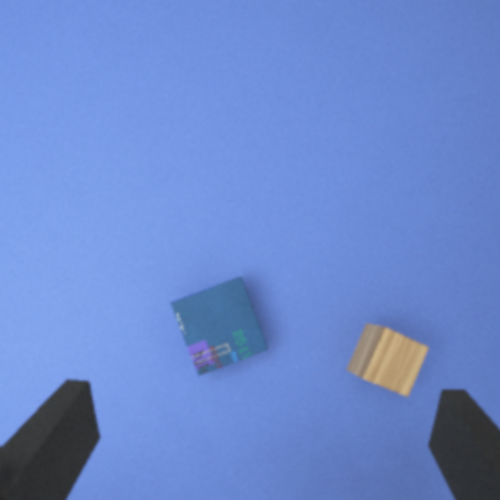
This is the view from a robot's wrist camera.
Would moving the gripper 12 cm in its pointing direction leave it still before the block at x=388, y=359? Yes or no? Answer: Yes.
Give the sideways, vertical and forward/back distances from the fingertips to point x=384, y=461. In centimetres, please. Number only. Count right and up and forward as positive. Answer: (12.7, -24.6, 27.1)
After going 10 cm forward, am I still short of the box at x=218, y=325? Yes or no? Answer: Yes.
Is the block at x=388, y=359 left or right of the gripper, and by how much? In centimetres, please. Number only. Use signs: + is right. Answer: 10.9
